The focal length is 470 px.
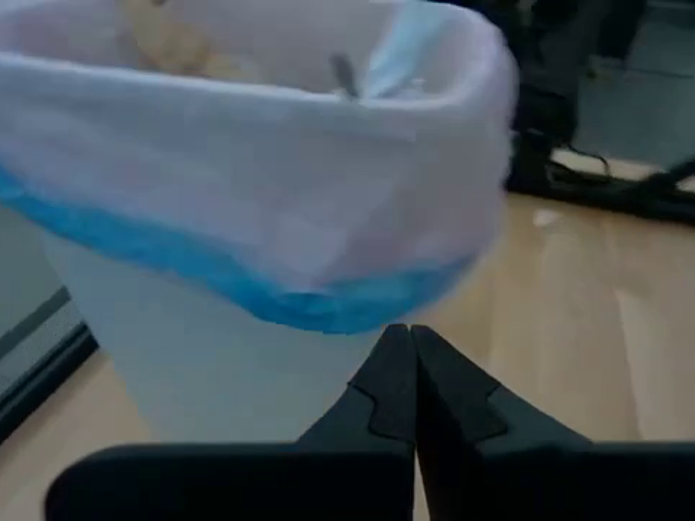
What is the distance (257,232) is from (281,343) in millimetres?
83

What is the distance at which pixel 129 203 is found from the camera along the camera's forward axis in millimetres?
175

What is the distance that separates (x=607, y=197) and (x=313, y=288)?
24.12 inches

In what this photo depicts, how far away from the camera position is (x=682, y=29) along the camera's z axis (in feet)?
14.54

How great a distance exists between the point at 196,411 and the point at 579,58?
0.58 metres

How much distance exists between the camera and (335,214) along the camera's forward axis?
155 mm

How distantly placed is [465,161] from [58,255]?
0.19 metres

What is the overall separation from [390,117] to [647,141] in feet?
10.01

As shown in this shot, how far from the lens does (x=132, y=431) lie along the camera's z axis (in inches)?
14.57

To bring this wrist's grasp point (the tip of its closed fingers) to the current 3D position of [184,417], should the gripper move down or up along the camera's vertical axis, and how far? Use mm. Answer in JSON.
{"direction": "down", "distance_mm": 83}

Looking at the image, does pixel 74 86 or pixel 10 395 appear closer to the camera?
pixel 74 86

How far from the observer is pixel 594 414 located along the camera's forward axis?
15.00 inches

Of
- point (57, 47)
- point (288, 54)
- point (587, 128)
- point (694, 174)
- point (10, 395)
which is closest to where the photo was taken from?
point (57, 47)

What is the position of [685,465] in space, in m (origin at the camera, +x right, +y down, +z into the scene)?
(0.026, 0.016, 0.034)

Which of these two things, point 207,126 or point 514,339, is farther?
point 514,339

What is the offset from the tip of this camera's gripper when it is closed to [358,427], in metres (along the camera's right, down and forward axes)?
(-0.015, 0.002, -0.047)

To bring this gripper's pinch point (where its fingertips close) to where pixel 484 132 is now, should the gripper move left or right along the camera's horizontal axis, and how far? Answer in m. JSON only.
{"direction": "right", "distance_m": 0.034}

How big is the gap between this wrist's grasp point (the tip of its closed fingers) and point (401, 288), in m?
0.06

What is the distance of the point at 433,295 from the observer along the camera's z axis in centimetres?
17.7

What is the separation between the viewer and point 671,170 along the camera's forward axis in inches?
23.51

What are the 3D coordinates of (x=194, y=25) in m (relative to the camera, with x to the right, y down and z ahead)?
(-0.098, -0.151, 0.307)

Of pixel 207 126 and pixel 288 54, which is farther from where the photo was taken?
pixel 288 54

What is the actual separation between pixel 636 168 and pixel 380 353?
772mm

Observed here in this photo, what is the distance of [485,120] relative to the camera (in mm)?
167

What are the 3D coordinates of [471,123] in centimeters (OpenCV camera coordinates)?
(4.1, -4.6, 15.4)

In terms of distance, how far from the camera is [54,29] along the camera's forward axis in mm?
246

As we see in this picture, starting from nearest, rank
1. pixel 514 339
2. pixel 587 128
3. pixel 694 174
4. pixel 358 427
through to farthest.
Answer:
1. pixel 358 427
2. pixel 514 339
3. pixel 694 174
4. pixel 587 128
